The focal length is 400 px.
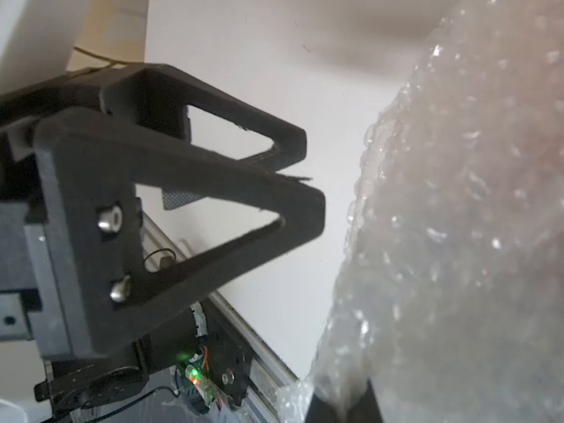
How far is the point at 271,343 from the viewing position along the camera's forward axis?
37.3cm

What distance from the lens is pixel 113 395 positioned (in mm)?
412

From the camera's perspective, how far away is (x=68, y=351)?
140mm

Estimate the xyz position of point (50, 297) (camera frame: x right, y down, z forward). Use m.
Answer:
(-0.069, 0.023, 0.134)

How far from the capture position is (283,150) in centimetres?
19.3

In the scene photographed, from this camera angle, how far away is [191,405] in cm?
50.6

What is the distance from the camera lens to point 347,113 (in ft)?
0.890

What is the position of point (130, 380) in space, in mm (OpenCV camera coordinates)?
(-141, 148, 417)

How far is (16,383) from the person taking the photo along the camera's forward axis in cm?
40.2

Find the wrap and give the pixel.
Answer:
(557, 195)

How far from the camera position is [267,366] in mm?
383
